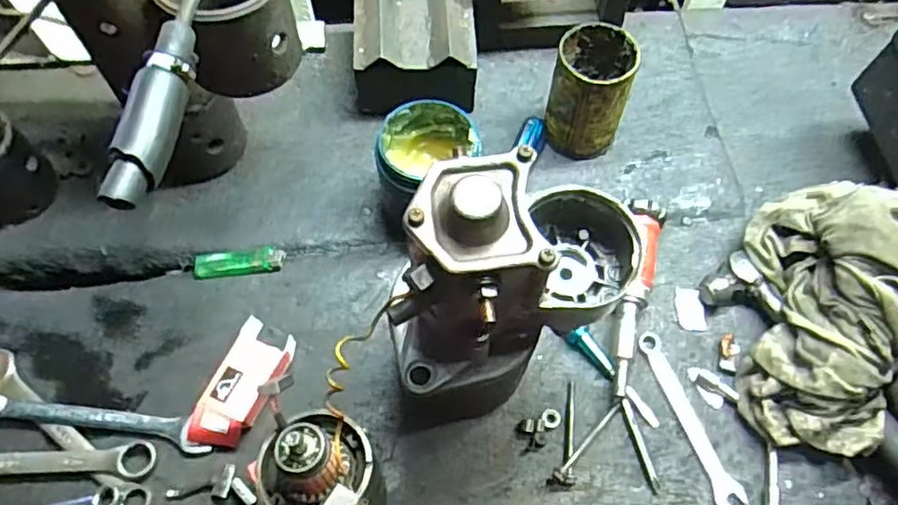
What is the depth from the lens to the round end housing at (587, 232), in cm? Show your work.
Opposite edges: (567, 186), (567, 332)
Physical span across the line of sight ≈ 9.4 cm
Span in the image = 332 − 186 = 146 px
Focal length ≈ 640 px
Distance from the camera = focal length × physical span ÷ span in the image = 640 × 9.4 ÷ 146 = 41.2 cm
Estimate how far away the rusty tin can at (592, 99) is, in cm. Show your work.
Opposite edges: (605, 23), (578, 159)
Physical span across the line of sight ≈ 13.8 cm
Span in the image = √((605 − 578)² + (159 − 23)²) = 139 px
Distance from the camera = focal length × physical span ÷ span in the image = 640 × 13.8 ÷ 139 = 63.5 cm
